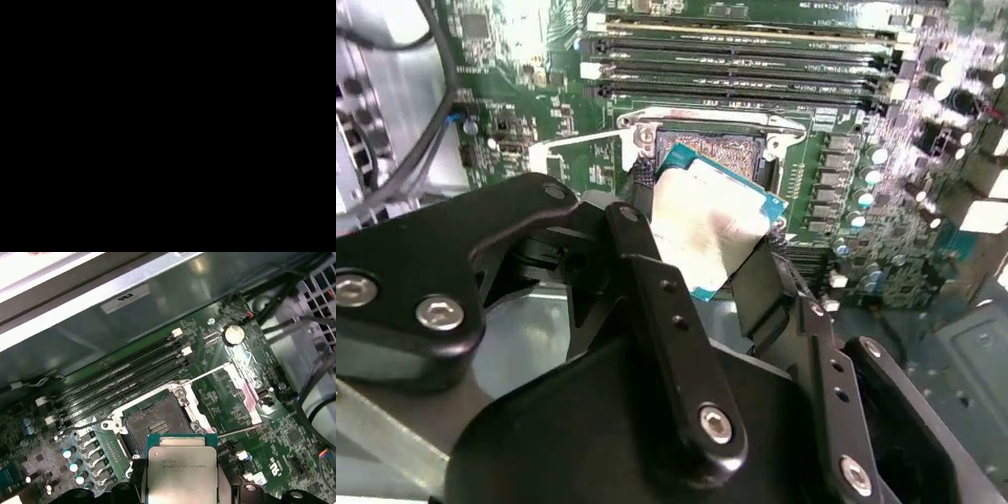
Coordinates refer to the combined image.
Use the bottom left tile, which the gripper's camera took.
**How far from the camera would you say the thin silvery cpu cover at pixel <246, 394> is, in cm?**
25.2 cm

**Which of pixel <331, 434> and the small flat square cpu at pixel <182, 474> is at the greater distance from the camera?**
Pixel <331, 434>

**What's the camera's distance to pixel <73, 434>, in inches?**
9.8 in

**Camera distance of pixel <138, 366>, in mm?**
248 mm

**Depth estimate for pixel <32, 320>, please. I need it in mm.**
102 mm

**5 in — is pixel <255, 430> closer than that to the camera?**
No

